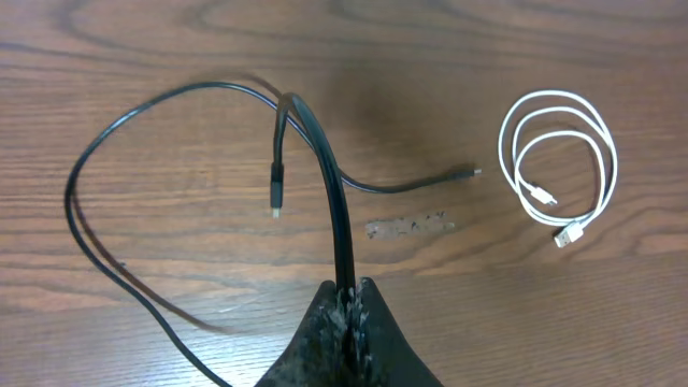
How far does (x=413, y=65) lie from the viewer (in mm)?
333

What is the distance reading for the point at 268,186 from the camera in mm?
305

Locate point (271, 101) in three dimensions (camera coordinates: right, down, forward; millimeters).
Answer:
(-62, -81, 312)

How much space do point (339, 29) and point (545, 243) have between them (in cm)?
28.1

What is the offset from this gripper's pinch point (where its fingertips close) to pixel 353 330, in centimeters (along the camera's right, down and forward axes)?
(0.3, -0.5, -2.0)

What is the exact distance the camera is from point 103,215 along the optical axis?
287 mm

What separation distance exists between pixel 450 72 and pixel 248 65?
0.191 meters

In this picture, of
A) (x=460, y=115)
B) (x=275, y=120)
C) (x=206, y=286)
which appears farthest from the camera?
(x=460, y=115)

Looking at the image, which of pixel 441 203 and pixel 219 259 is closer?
pixel 219 259

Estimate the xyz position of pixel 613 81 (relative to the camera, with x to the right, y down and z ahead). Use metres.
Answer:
(0.281, -0.114, 0.356)

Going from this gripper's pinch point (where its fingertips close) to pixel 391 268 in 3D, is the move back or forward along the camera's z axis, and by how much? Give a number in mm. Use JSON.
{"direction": "forward", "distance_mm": 213}

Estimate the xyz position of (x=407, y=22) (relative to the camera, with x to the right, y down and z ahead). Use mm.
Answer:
(65, -165, 338)

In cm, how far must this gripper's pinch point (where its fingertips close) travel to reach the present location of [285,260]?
21.1

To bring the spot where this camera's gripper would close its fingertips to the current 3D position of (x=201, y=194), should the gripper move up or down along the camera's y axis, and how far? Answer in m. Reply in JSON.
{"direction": "up", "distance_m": 0.033}

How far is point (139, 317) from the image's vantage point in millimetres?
281

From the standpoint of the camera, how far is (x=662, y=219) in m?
0.343

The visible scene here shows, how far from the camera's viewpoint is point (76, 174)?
0.945 ft

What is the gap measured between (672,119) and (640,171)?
70 mm

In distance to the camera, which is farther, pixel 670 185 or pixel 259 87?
pixel 670 185

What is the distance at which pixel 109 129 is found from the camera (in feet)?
0.967

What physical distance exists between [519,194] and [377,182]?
0.446ft

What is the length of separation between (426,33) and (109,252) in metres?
0.345

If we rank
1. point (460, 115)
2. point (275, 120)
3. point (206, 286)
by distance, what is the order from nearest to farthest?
1. point (206, 286)
2. point (275, 120)
3. point (460, 115)

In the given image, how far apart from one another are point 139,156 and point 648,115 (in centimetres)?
49.5

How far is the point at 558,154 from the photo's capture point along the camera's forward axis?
33.9 cm

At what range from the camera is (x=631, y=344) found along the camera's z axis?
0.324 m
